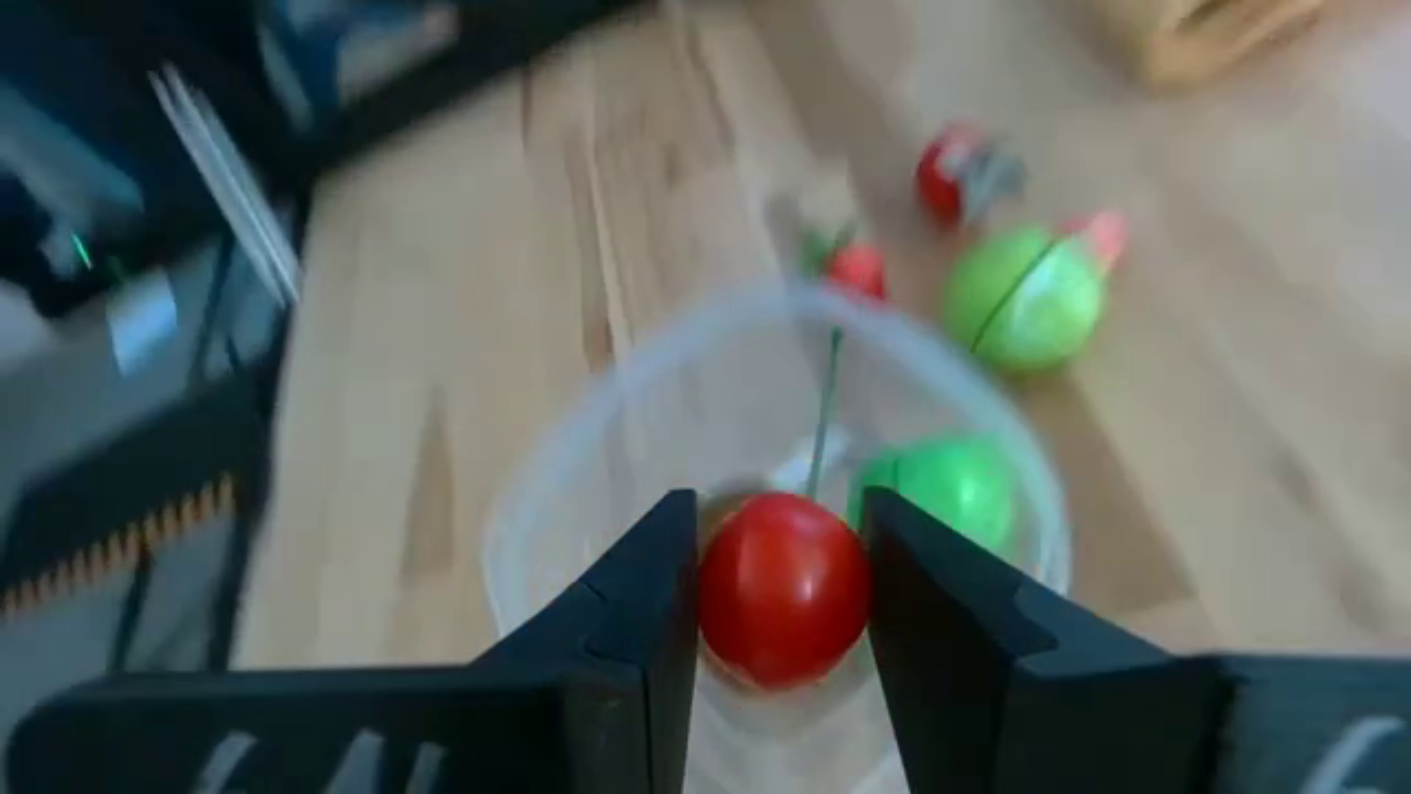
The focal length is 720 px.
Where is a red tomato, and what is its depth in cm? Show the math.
Position in the image: (781, 589)
Edges: (784, 495), (784, 689)
Apparent size = 689 - 495 = 194 px
Actual size ≈ 2.5 cm
Depth = focal length × actual size / apparent size = 720 × 2.5 / 194 = 9.3 cm
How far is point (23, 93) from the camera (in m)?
0.508
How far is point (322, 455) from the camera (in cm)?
39.1
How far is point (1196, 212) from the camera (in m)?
0.261
